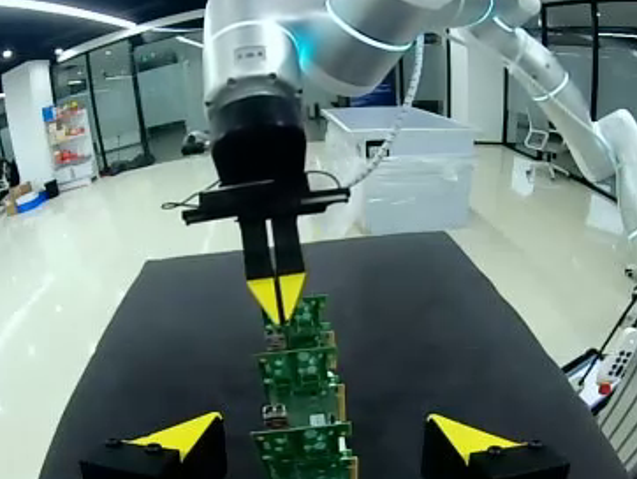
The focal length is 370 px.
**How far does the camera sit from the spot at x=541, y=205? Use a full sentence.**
Looking through the camera, the spot at x=541, y=205 is about 3.16 m away.

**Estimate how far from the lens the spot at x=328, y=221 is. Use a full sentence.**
The spot at x=328, y=221 has a depth from the camera of 2.86 m.

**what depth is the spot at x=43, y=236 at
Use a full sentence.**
In this image, the depth of the spot at x=43, y=236 is roughly 3.45 m.

